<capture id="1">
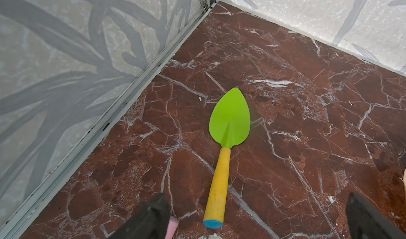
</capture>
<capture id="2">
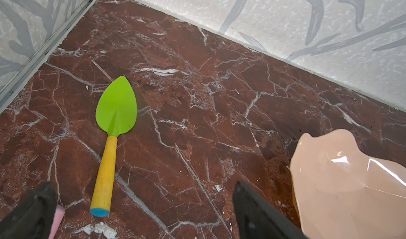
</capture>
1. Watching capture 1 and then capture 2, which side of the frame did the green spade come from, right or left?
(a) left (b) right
(b) right
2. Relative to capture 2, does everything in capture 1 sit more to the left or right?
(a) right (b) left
(a) right
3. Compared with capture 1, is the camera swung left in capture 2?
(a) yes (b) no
(b) no
